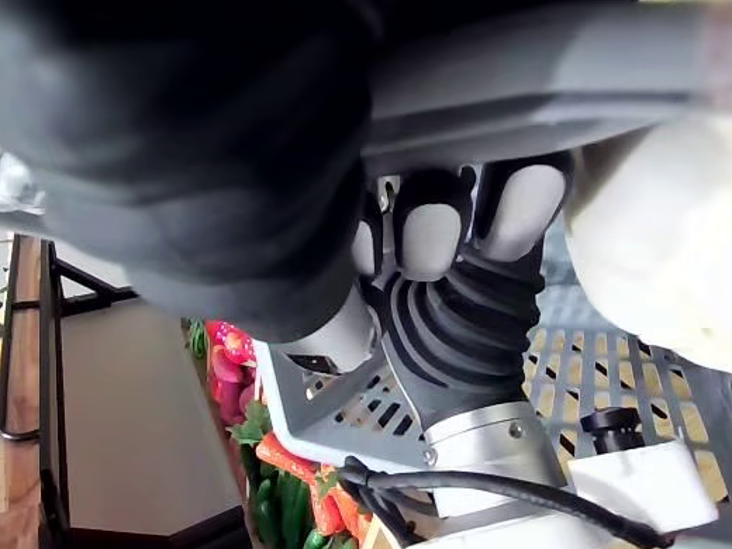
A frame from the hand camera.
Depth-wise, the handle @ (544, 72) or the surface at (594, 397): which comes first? The handle @ (544, 72)
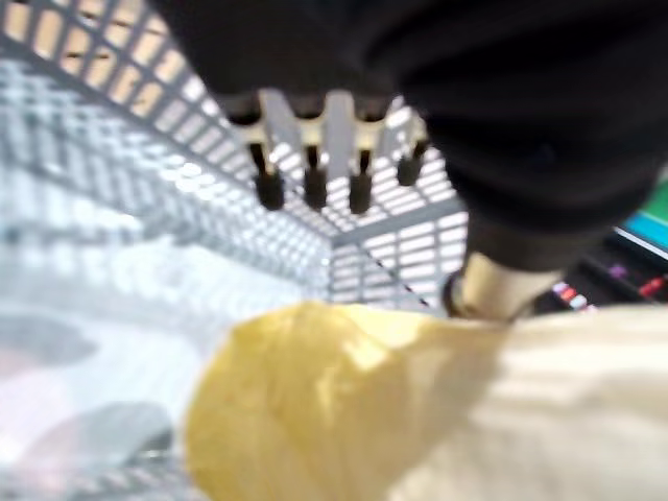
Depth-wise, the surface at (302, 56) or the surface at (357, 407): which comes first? The surface at (302, 56)
